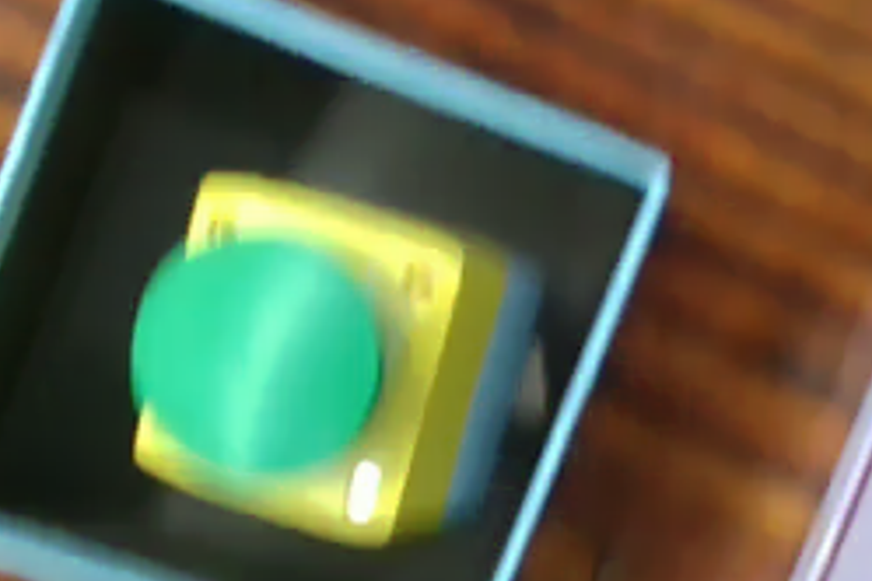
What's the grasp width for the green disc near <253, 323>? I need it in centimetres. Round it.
About 5 cm, judging by the image.
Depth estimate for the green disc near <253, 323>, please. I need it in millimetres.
About 336 mm from the camera.
